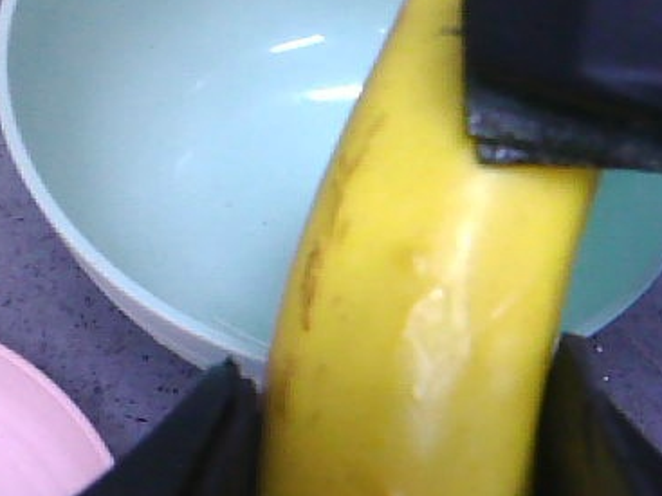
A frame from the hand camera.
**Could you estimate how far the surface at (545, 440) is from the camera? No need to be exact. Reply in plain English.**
From the viewpoint of this photo, the surface at (545, 440) is 12 centimetres away.

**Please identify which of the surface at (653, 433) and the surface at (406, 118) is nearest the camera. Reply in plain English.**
Comparing the surface at (653, 433) with the surface at (406, 118), the nearer to the camera is the surface at (406, 118).

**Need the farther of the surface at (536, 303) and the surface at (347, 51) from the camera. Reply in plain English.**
Ranking the surface at (536, 303) and the surface at (347, 51) by depth, the farther comes out as the surface at (347, 51).

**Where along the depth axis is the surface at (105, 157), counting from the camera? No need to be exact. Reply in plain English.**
Looking through the camera, the surface at (105, 157) is about 28 centimetres away.

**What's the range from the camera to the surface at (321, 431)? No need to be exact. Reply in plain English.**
The surface at (321, 431) sits 11 centimetres from the camera.

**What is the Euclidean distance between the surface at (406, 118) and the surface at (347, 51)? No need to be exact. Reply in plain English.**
In the real scene, the surface at (406, 118) and the surface at (347, 51) are separated by 24 centimetres, point to point.

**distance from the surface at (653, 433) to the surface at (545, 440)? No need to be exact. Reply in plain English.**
The actual distance between the surface at (653, 433) and the surface at (545, 440) is close to 21 centimetres.

